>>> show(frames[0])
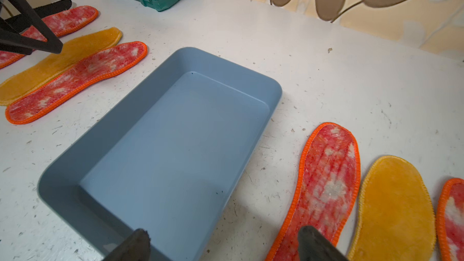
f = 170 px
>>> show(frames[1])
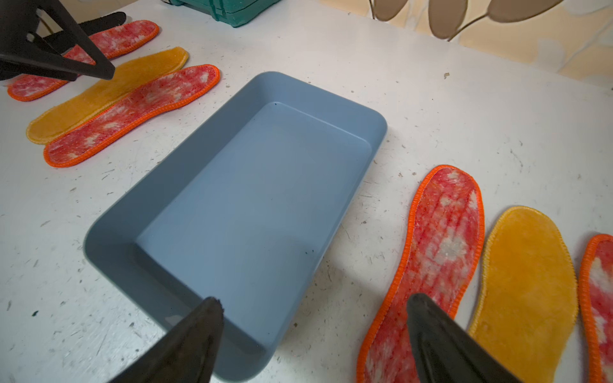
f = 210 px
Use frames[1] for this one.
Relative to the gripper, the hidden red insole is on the right.
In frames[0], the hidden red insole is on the right.
